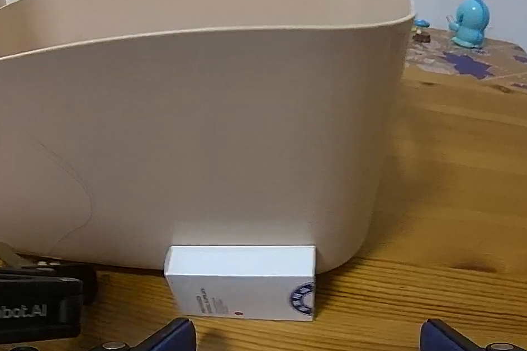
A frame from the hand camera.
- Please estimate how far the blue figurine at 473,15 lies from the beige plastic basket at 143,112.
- 47.1 cm.
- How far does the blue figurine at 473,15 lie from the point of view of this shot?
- 44.5 cm.
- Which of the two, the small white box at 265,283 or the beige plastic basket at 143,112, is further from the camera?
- The small white box.
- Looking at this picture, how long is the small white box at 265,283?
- 5.8 cm.
